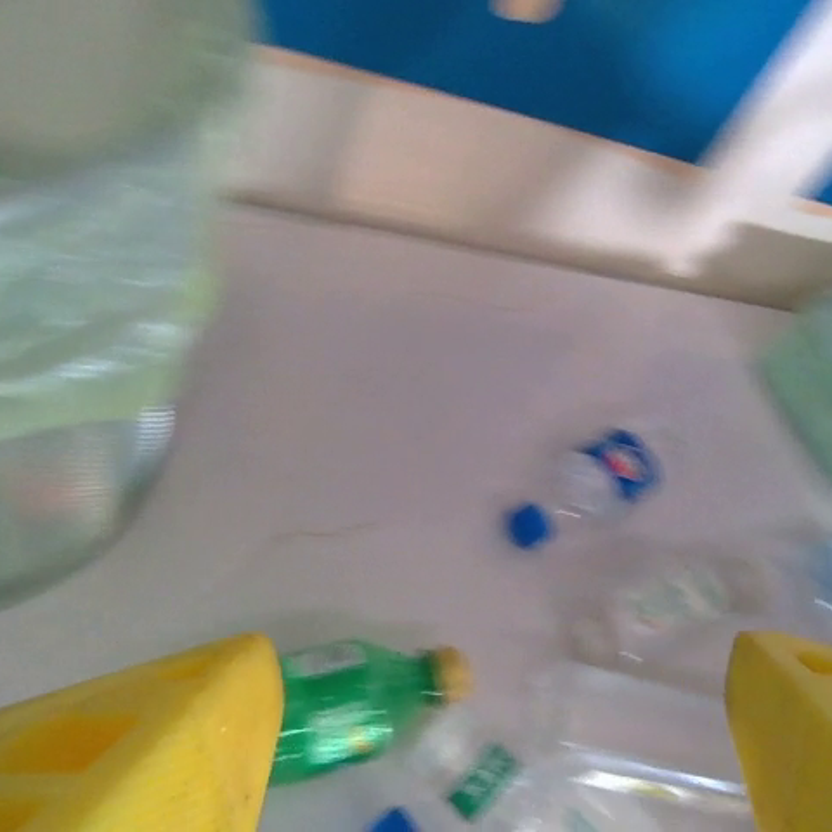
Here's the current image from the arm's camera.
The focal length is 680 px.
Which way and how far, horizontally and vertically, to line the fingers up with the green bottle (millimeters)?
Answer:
left by 74 mm; down by 195 mm
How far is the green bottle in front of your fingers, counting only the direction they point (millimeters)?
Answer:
165 mm
